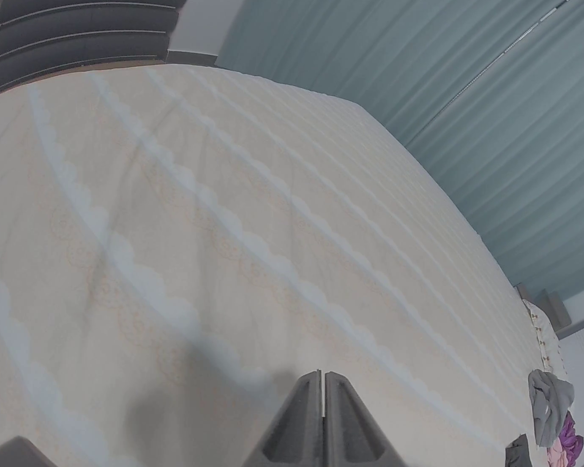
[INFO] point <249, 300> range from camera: 0.134 m
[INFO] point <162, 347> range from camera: 0.095 m
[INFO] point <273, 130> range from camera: 0.300 m
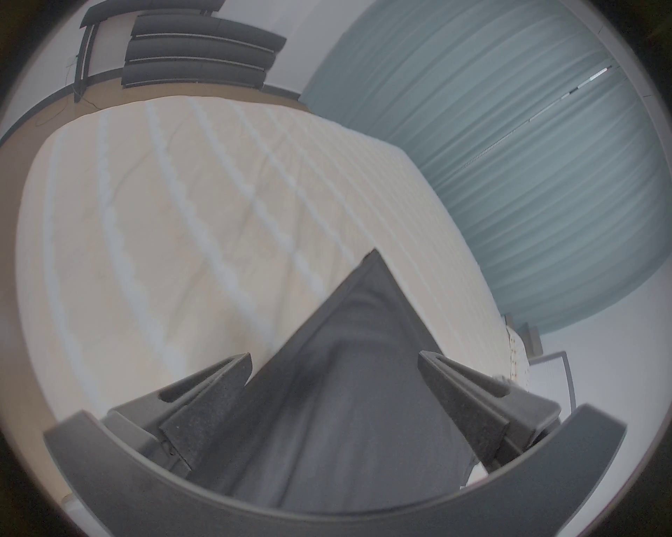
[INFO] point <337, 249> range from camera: 0.246 m
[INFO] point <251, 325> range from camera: 0.145 m
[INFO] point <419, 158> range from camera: 1.198 m
